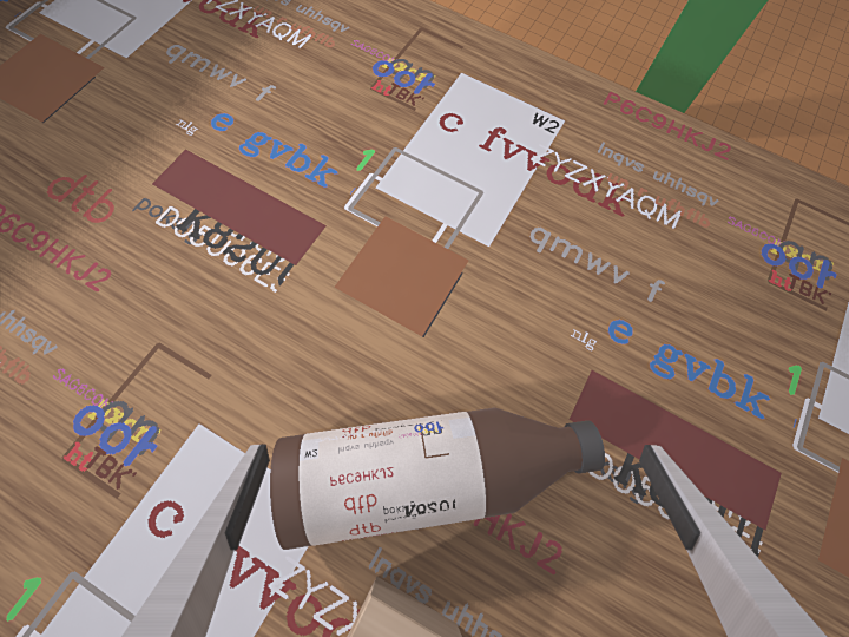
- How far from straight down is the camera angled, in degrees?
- About 20°
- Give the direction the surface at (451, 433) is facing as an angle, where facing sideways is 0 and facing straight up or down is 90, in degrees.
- About 57°
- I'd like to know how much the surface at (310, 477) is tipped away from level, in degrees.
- About 8°
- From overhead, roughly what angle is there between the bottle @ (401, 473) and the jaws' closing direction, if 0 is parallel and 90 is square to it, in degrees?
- About 8°
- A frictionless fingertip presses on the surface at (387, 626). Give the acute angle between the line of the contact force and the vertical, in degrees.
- About 0°
